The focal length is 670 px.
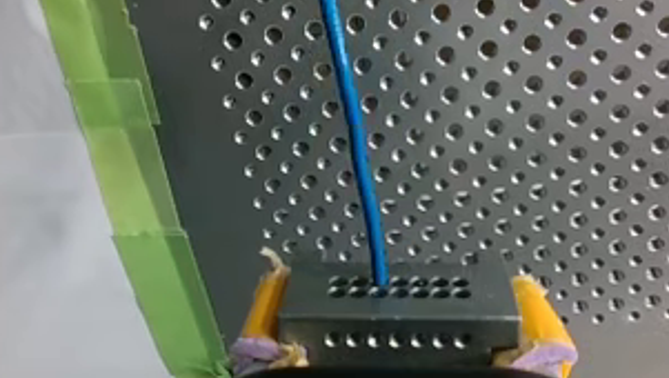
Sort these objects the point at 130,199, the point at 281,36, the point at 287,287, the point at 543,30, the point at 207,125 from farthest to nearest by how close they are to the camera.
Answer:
1. the point at 130,199
2. the point at 207,125
3. the point at 281,36
4. the point at 543,30
5. the point at 287,287

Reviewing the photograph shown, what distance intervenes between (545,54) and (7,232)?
320 millimetres

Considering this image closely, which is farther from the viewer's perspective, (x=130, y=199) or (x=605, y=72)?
(x=130, y=199)

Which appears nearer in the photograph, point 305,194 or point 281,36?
point 281,36

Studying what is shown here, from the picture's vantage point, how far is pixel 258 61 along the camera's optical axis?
1.095 feet

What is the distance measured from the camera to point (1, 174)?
15.41 inches

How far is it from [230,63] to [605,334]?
26.4cm

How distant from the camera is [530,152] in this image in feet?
1.096

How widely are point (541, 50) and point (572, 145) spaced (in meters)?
0.053

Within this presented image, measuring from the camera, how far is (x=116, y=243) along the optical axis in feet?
1.310

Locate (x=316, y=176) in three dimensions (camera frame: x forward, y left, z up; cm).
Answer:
(35.9, 0.9, 0.7)

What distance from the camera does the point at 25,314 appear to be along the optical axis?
17.45 inches

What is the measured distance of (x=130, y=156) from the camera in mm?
369

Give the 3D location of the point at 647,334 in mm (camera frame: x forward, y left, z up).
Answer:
(382, -185, -86)

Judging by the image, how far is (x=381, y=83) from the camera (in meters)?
0.327

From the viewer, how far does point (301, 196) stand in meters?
0.367

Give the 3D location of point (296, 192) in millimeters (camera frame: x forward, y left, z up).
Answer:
(365, 20, -2)

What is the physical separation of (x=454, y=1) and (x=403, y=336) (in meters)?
0.223

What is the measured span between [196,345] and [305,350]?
1.101 ft

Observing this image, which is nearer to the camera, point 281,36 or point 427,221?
point 281,36

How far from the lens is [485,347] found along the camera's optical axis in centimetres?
11.3

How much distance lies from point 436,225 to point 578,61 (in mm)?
114

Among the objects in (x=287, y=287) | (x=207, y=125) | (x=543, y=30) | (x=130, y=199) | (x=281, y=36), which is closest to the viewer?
(x=287, y=287)
